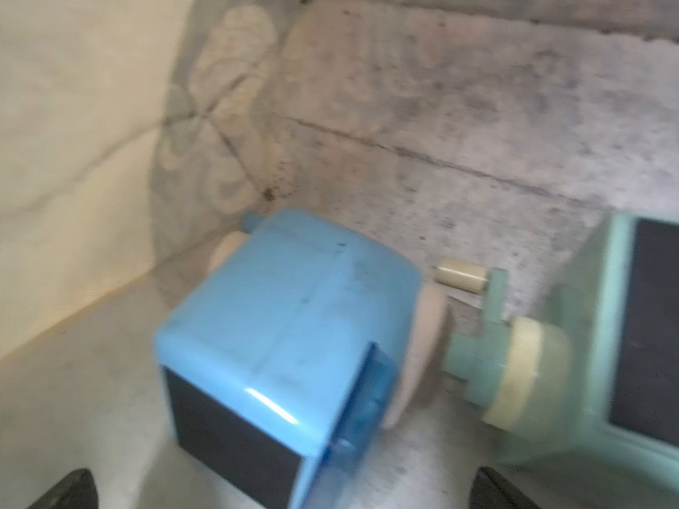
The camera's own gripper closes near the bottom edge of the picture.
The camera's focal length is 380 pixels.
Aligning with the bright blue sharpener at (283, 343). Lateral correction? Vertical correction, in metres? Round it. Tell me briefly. Shift 0.00 m left and 0.03 m up.
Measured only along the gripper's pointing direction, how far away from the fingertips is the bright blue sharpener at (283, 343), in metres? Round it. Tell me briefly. 0.02 m more.
